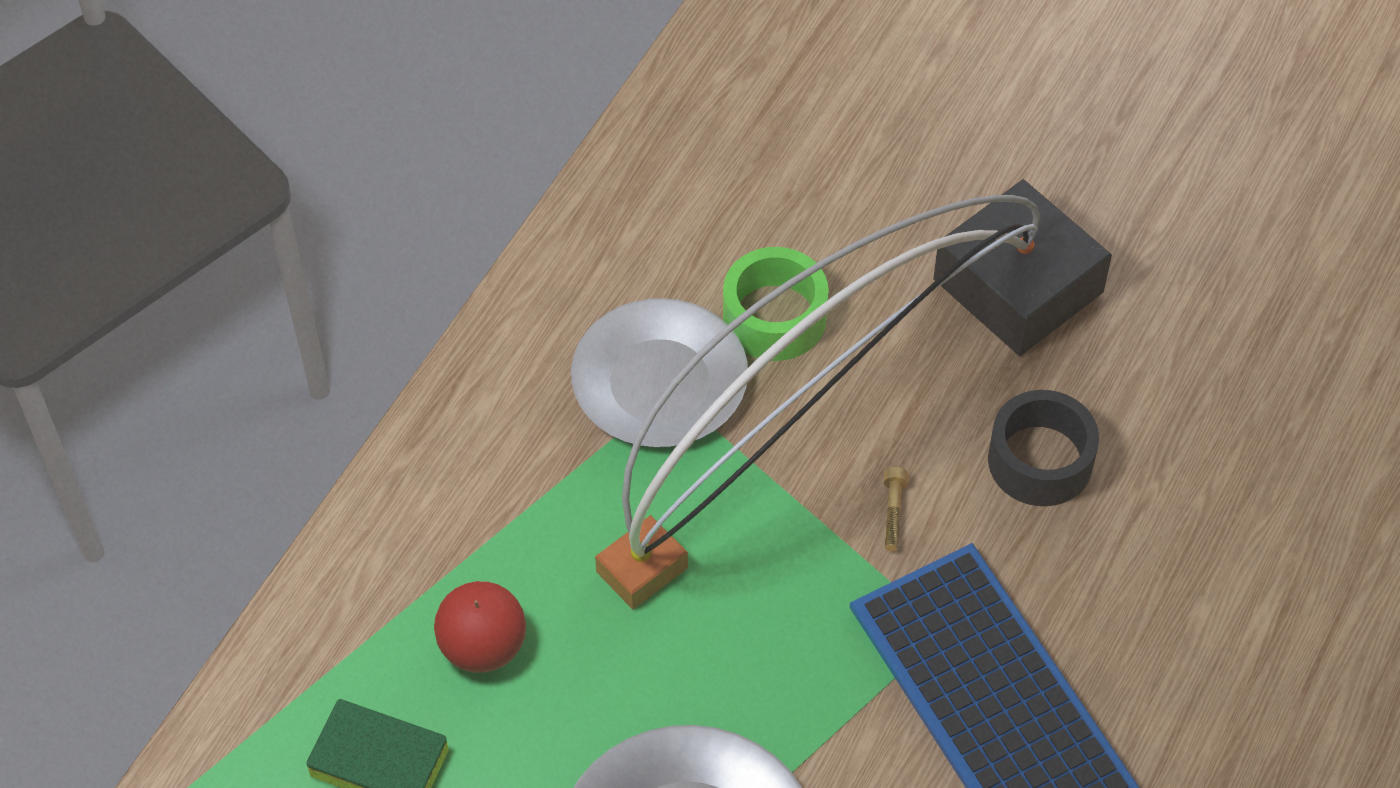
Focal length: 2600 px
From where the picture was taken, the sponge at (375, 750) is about 2.3m away.
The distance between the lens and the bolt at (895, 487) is 2.4m.
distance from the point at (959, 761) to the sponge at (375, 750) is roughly 0.5m
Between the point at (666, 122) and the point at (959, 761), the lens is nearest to the point at (959, 761).
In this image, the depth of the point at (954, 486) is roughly 2.4m.
